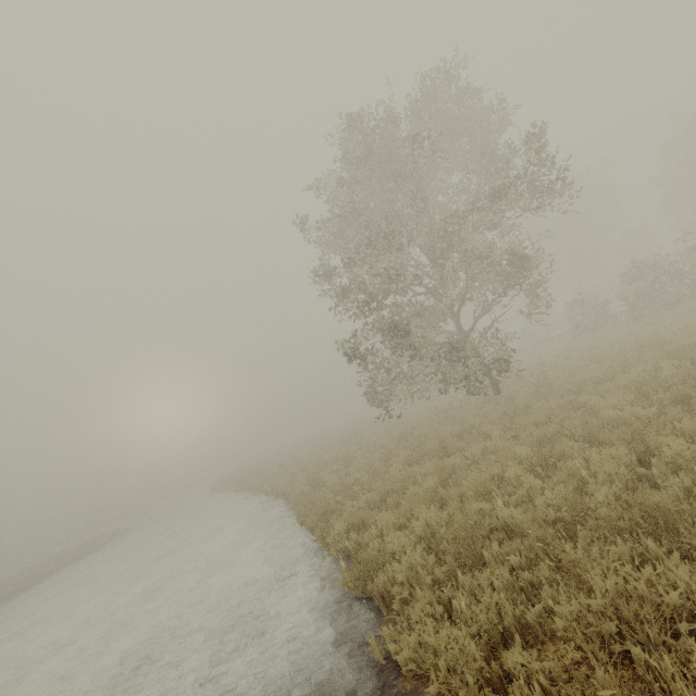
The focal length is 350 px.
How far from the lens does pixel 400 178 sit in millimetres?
12312

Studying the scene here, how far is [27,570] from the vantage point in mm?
31281

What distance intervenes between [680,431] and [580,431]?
1873mm

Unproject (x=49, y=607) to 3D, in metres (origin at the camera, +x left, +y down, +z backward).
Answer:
(13.82, 12.01, -16.11)

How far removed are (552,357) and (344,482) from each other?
1545cm

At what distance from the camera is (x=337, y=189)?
18016 mm

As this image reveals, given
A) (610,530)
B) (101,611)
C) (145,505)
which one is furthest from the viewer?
(145,505)

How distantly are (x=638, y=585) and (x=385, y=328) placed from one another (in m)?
10.1

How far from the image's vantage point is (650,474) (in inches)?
202

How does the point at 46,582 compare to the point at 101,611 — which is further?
the point at 46,582

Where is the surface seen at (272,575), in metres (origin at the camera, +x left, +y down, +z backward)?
(1.84, 5.54, -8.46)

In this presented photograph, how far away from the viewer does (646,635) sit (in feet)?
9.55

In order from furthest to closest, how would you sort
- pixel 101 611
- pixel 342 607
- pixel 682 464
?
1. pixel 101 611
2. pixel 342 607
3. pixel 682 464

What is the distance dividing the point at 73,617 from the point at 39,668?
4403mm

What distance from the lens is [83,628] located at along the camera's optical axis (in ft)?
36.4

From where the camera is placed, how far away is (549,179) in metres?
10.7

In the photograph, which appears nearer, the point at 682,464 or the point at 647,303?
the point at 682,464

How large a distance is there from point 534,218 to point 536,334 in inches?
552

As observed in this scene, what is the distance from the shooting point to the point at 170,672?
243 inches

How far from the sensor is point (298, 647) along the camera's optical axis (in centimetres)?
522

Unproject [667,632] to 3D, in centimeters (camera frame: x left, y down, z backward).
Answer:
(-276, 246, -301)
